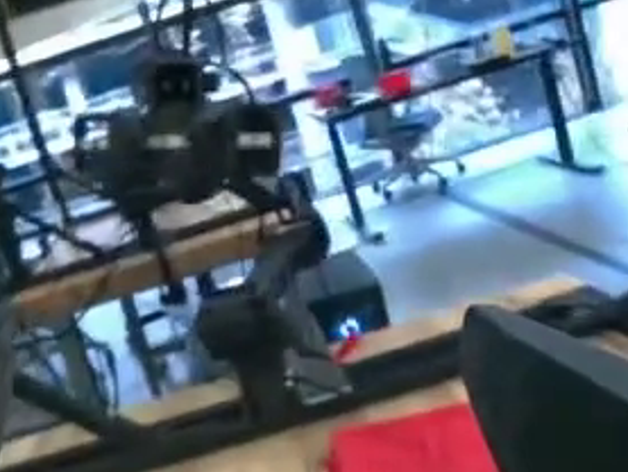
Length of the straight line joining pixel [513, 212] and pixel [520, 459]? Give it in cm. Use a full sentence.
In the real scene, pixel [513, 212] and pixel [520, 459] are separated by 468.7 cm, point to point.
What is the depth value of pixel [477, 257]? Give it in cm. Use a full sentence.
Seen from the camera, pixel [477, 257] lies at a depth of 404.3 cm.
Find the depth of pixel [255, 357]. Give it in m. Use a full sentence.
The estimated depth of pixel [255, 357] from the camera is 0.772 m.
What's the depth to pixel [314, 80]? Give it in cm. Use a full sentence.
Pixel [314, 80] sits 502.7 cm from the camera.
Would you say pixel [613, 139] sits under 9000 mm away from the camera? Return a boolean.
True
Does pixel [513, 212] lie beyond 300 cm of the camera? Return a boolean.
True
